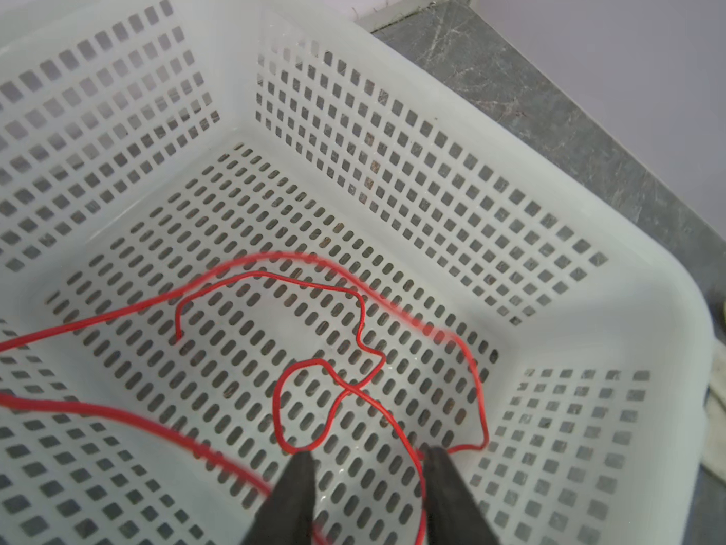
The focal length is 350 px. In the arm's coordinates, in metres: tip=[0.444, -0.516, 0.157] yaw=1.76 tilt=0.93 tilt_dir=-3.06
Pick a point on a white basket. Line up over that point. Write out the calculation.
White basket: at (166, 123)
Where the gripper would land: (330, 463)
Gap right in the picture: about -0.124 m
Gap up in the picture: about 0.202 m
Picture right, in the arm's axes = (cos(yaw), sin(yaw)) = (cos(1.76), sin(1.76)) = (-0.188, 0.982)
Picture up, in the arm's axes = (-sin(yaw), cos(yaw)) = (-0.982, -0.188)
Move = gap right * picture right + gap up * picture up = -0.124 * (-0.188, 0.982) + 0.202 * (-0.982, -0.188) = (-0.175, -0.160) m
Target = tip + move = (0.444, -0.516) + (-0.175, -0.160) = (0.269, -0.676) m
Distance to move = sqrt((-0.175)^2 + (-0.160)^2) = 0.237 m
Lined up before moving (within 0.02 m)? 0.237 >= 0.02, so no
